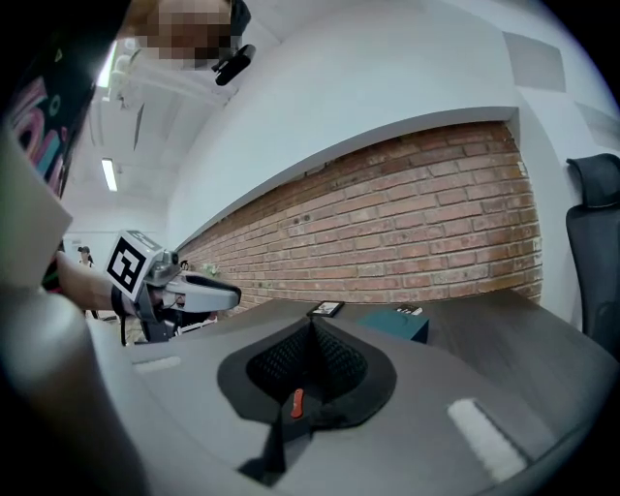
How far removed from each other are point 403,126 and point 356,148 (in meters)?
0.205

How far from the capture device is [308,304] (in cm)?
71.5

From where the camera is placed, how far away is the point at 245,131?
83.4cm

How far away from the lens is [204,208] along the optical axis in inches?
47.46

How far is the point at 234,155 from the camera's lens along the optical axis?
35.49 inches

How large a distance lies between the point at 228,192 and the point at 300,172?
61.5cm

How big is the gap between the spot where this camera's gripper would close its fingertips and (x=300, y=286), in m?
0.698

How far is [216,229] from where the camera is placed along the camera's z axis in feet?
4.412

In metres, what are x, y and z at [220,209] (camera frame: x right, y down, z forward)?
(-0.722, -0.290, 1.017)

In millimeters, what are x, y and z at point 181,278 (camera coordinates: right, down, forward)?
(-207, 50, 183)

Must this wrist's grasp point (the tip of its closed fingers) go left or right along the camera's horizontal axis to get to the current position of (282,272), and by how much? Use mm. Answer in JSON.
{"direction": "left", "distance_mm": 173}

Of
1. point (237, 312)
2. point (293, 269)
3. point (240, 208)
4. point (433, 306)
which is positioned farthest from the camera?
point (237, 312)

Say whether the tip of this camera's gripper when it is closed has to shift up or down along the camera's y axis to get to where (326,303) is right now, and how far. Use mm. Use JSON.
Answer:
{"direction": "down", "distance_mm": 214}

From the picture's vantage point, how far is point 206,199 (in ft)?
3.874

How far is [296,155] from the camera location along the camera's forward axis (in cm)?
60.1

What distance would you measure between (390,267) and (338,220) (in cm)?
30.4

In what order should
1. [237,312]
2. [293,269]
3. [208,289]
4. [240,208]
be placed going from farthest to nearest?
[237,312] > [240,208] > [293,269] > [208,289]

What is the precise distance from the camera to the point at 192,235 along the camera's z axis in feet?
5.066

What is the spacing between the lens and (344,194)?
2.075ft

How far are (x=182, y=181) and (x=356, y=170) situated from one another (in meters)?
2.890

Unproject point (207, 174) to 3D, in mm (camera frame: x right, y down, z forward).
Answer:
(-1041, -715, 1185)

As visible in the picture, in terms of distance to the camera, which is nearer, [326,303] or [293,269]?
[326,303]

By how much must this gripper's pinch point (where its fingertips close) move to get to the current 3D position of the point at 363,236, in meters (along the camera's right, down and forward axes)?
(0.223, -0.095, 0.490)

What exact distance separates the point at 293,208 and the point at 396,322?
702 millimetres

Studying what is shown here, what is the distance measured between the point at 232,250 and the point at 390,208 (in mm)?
1194

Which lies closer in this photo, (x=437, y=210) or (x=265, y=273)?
(x=437, y=210)

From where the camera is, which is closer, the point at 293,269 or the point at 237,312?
the point at 293,269
